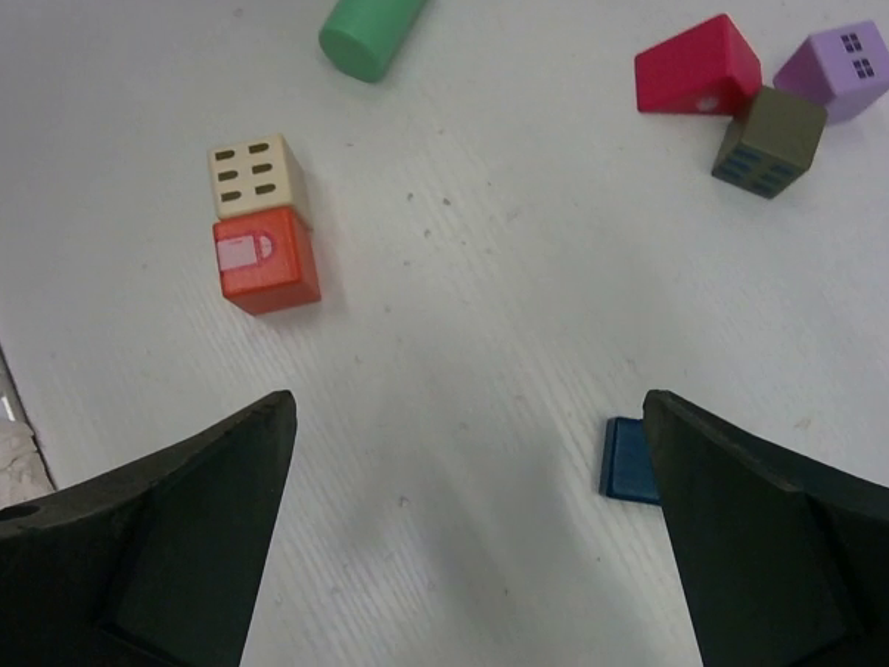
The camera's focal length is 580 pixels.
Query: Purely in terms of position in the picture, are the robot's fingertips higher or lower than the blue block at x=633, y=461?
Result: higher
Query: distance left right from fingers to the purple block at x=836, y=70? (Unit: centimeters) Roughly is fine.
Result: right by 14
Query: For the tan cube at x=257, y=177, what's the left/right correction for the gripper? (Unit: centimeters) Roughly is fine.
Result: left by 8
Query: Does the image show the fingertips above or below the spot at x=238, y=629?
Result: above
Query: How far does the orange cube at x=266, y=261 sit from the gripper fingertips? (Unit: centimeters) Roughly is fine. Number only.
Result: 10
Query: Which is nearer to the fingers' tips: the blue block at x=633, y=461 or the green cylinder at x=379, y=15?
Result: blue block
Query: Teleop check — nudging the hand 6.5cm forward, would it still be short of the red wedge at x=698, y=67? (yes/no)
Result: yes
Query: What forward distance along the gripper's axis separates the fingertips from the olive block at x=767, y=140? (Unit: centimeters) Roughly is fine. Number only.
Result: 12
